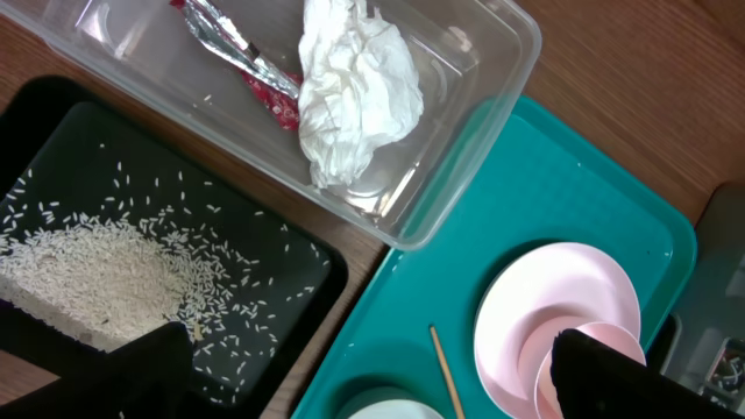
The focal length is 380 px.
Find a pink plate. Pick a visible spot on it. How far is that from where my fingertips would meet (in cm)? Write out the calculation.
Where the fingertips would meet: pixel (370, 344), depth ≈ 9.5 cm
Pink plate: pixel (565, 281), depth ≈ 38.6 cm
Ahead = object depth - fingertip depth = 38.6 - 9.5 = 29.1 cm
Right of the fingertips ≈ 19.7 cm
Down from the fingertips ≈ 3.8 cm
Distance = √(ahead² + right² + down²) = √(29.1² + 19.7² + 3.8²) = 35.3 cm
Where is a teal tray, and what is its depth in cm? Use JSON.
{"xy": [552, 193], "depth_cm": 38.6}
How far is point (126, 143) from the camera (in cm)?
30.6
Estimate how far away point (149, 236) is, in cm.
31.3
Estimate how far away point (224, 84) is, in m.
0.316
